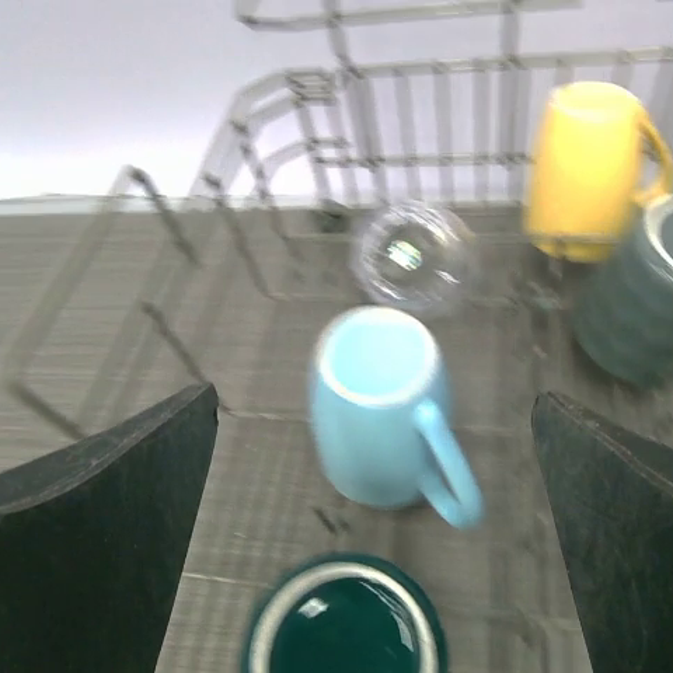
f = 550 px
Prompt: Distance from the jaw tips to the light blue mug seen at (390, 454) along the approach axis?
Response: Estimated 5.1 centimeters.

